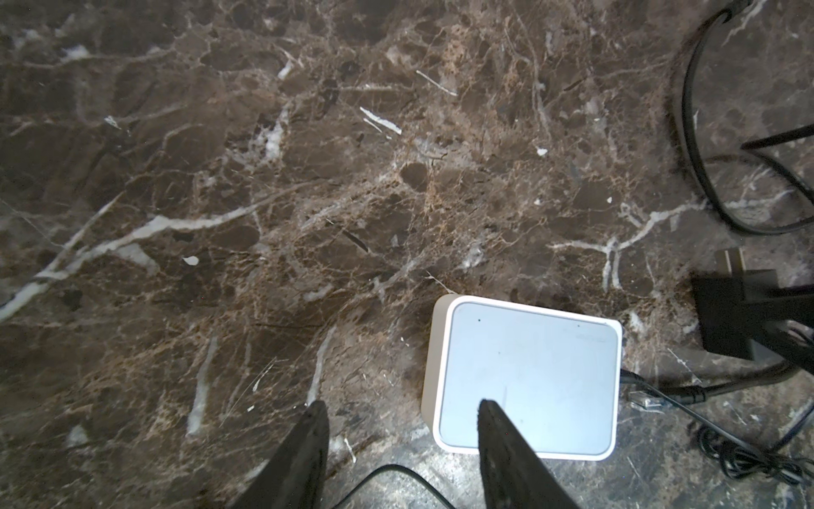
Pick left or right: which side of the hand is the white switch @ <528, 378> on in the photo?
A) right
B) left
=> A
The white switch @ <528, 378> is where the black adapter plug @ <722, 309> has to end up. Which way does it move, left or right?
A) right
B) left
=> B
